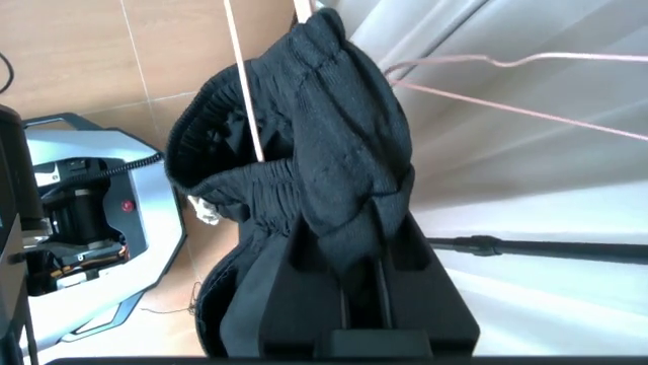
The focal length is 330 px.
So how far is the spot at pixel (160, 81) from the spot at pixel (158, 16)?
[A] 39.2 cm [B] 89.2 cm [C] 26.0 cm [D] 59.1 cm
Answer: C
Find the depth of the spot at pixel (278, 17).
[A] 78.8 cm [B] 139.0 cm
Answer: B
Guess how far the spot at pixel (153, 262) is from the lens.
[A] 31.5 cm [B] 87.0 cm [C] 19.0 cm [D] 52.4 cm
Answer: B
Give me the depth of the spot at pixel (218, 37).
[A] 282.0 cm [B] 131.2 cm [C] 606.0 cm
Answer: B
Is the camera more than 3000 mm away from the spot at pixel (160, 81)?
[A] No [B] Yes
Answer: A
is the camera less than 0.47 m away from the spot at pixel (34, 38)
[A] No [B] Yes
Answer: A
